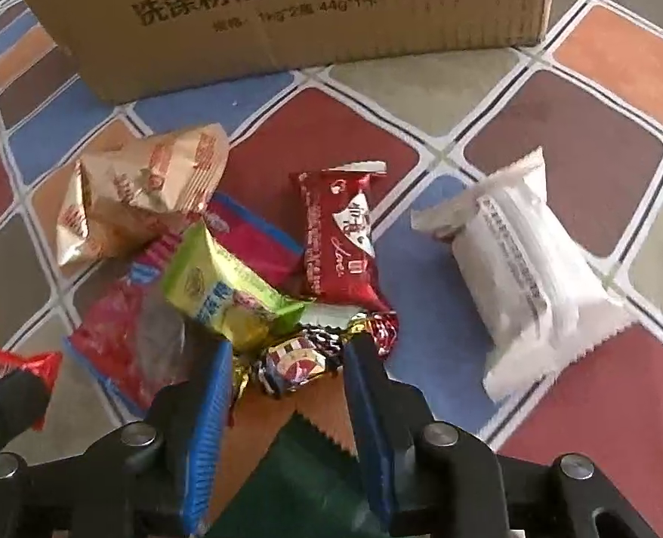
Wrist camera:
Q: What's the range from the camera to point (143,66)?
A: Roughly 19.6 cm
Q: how far away is point (242,475) from the camera in this shot
A: Roughly 13.2 cm
Q: does the camera sit more than 6.4 cm from point (659,419)
Yes or no?
A: Yes
Q: How far apart, point to point, are point (400,155) and point (60,170)?
A: Roughly 17.2 cm
Q: ok so point (60,170) and point (340,165), which one is further away from the camera in this shot
A: Point (60,170)
Q: Can you tell how far point (417,45) is from the camera?
A: Roughly 18.7 cm
